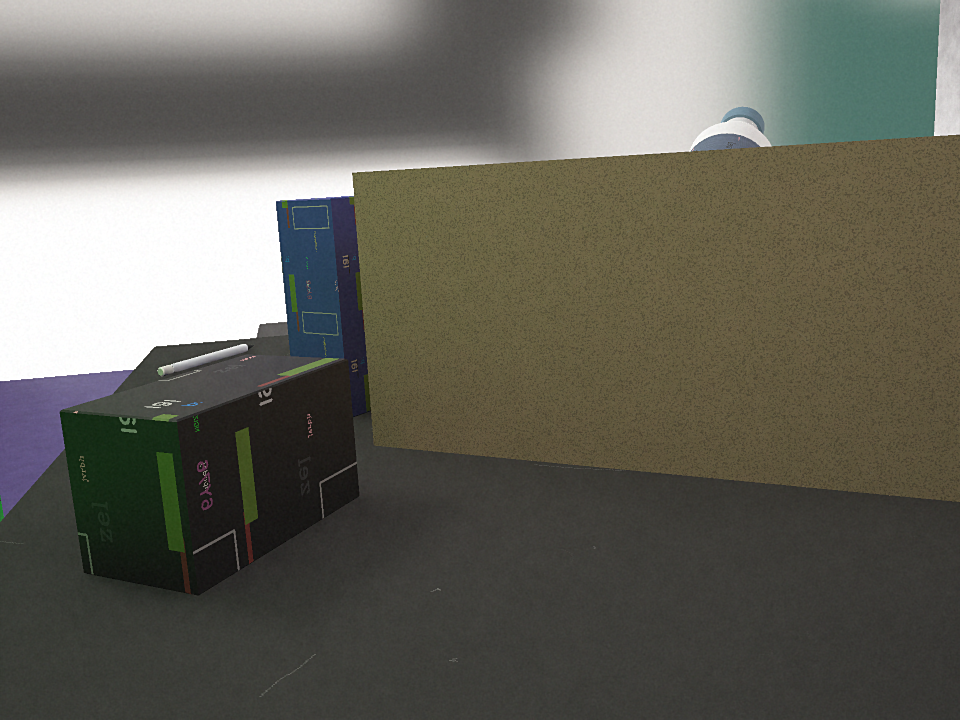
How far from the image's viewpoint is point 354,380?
2.080ft

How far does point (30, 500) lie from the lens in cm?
49.6

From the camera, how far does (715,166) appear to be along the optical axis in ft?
1.44

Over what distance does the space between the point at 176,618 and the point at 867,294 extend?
33.8 centimetres

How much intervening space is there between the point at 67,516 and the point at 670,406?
12.74 inches

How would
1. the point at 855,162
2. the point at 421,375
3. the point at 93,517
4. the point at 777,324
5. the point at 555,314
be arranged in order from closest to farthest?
1. the point at 93,517
2. the point at 855,162
3. the point at 777,324
4. the point at 555,314
5. the point at 421,375

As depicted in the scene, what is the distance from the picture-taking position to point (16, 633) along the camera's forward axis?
343 mm

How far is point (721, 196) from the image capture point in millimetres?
441

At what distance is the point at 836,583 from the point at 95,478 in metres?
0.31

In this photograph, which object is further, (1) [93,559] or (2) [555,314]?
(2) [555,314]

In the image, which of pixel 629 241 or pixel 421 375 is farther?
pixel 421 375

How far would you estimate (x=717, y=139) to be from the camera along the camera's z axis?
0.55 m

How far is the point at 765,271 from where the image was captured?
44.0 cm

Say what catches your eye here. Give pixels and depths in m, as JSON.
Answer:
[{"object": "box", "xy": [209, 468], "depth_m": 0.369}]

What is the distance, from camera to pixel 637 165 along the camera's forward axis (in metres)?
0.46

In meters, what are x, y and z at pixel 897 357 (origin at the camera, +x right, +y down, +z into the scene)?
(0.198, -0.001, 0.421)

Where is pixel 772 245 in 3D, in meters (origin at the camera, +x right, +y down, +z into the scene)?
(0.143, -0.056, 0.436)

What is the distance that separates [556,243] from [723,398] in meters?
0.12
